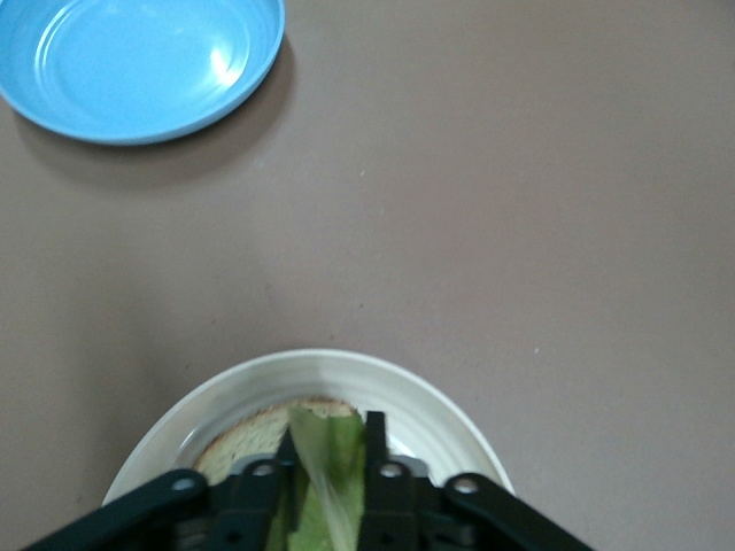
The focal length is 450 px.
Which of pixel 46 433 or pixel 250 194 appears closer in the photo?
pixel 46 433

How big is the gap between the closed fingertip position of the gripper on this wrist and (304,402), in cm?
6.5

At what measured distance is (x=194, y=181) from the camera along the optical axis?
0.946 feet

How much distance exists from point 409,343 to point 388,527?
0.167 meters

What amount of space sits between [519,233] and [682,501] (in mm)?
170

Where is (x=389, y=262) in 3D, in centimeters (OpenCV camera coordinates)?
(1.2, -0.9, 27.3)

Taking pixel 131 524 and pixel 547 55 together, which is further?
pixel 547 55

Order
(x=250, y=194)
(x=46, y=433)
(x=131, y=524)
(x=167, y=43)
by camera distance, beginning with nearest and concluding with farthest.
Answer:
(x=131, y=524) → (x=46, y=433) → (x=250, y=194) → (x=167, y=43)

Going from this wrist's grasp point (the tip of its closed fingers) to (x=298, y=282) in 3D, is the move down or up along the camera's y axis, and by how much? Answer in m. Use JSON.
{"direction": "up", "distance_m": 0.057}

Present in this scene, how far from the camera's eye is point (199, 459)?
0.700ft

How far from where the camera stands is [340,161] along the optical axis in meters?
0.299

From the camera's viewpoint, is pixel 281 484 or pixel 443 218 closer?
pixel 281 484

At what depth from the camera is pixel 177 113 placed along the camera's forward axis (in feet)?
0.984

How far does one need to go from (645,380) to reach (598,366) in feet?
0.091

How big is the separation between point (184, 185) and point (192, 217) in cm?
2.5

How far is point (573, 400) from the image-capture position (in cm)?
24.9

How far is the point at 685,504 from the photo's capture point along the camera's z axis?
0.232m

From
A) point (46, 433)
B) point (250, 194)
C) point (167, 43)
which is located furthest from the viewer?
point (167, 43)

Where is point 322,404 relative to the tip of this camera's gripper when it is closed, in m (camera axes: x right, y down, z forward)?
(-0.013, 0.004, 0.060)

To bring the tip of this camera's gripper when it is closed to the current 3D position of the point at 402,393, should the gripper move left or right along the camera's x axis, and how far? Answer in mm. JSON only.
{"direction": "right", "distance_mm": 27}

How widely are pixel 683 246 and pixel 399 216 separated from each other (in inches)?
7.33

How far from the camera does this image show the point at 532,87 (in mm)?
328

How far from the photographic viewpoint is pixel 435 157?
0.992ft

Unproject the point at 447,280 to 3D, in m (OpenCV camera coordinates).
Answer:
(0.047, 0.002, 0.271)

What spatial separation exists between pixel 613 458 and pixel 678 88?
0.278 m

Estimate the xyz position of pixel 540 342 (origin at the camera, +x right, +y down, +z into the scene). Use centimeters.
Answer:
(10.0, 3.8, 26.0)

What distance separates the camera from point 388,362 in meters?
0.251
